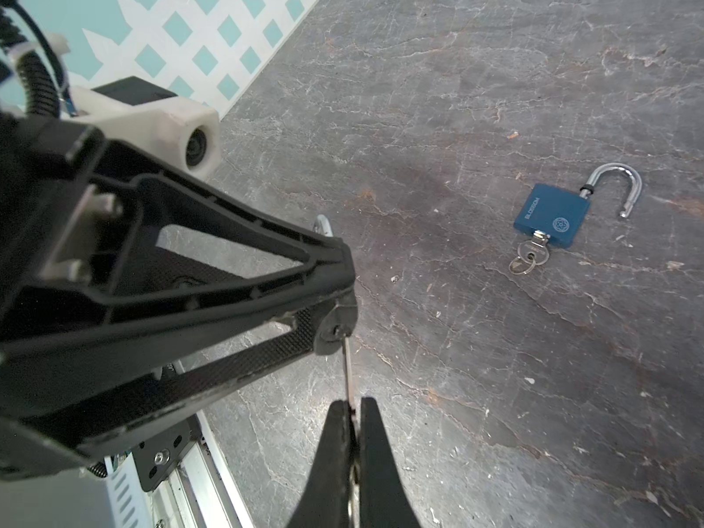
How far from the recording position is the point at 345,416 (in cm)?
8.5

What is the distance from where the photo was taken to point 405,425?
0.722 feet

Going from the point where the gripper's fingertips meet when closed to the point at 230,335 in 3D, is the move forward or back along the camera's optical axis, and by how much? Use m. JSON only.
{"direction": "back", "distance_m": 0.019}

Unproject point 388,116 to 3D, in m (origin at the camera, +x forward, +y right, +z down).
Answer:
(0.320, 0.041, -0.153)

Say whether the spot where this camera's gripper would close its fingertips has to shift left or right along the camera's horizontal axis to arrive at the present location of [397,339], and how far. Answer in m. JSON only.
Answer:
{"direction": "right", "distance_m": 0.037}

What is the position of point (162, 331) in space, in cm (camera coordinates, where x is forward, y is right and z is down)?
(6.3, -4.0, 1.3)

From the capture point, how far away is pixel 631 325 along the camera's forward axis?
0.186 m

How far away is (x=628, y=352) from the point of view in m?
0.182

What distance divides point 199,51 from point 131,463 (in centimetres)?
52.6

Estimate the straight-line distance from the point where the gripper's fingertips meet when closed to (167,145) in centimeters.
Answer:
13.2

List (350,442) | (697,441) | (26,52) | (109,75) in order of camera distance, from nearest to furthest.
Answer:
(350,442)
(26,52)
(697,441)
(109,75)

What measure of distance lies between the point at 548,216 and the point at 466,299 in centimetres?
8.1

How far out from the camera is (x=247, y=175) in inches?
15.21

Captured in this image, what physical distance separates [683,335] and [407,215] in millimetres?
194

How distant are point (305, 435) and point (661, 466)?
8.89 inches

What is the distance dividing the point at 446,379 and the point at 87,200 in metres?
0.219

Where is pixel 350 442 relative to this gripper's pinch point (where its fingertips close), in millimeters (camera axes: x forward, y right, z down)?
(-19, 0, -4)

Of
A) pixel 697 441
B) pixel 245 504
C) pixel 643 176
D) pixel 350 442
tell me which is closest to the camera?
pixel 350 442

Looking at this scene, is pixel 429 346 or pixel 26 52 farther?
pixel 429 346

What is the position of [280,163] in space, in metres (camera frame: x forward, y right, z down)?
(0.368, -0.090, -0.119)

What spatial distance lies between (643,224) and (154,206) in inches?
11.06

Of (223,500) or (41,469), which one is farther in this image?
(223,500)

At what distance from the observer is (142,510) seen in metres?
0.287

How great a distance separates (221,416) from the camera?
0.287 m

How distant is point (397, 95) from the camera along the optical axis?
12.78 inches

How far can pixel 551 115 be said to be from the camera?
0.247m

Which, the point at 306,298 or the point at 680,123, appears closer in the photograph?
the point at 306,298
